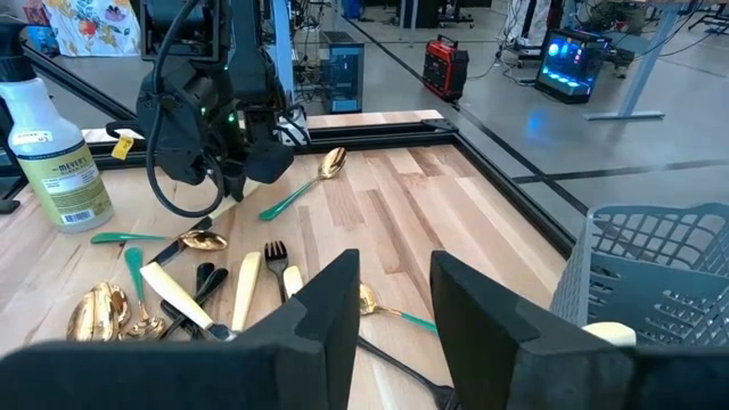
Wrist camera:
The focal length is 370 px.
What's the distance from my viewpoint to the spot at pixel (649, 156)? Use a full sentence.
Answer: The distance between the lens and the spot at pixel (649, 156) is 2.39 metres.
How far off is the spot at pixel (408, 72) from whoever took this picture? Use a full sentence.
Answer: The photo places the spot at pixel (408, 72) at a depth of 3.76 metres.
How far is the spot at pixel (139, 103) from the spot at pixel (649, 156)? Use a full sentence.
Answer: A straight line from the spot at pixel (139, 103) to the spot at pixel (649, 156) would be 2.93 metres long.
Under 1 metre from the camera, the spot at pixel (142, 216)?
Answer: yep
